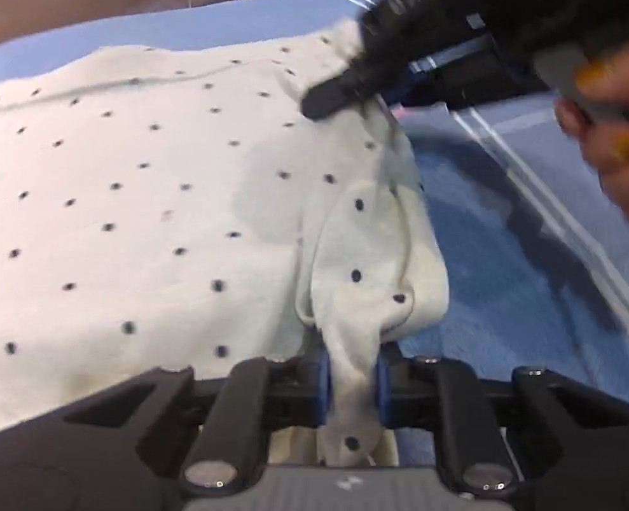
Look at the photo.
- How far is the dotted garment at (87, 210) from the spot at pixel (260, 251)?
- 2.9 inches
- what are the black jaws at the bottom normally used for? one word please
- gripping
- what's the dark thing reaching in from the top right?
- it's a black gripper-like tool pinching the cloth, with someone's fingers next to it.
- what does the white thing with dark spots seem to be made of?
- soft woven fabric
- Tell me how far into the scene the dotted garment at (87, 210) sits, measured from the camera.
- 6.7 inches
